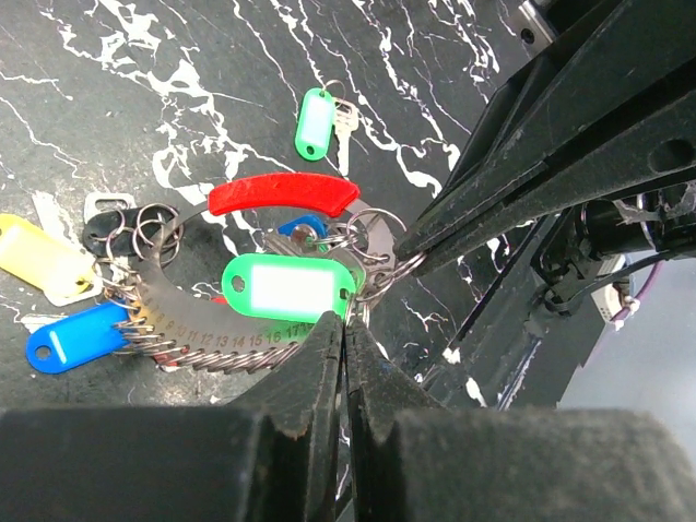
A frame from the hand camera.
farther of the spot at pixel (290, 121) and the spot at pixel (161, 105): The spot at pixel (290, 121).
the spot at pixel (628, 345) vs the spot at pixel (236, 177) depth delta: 21.9 cm.
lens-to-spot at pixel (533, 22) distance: 16.3 cm.
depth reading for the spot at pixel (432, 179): 36.0 cm.
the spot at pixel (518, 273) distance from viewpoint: 40.6 cm.
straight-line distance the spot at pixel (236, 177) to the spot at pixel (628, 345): 44.1 cm.
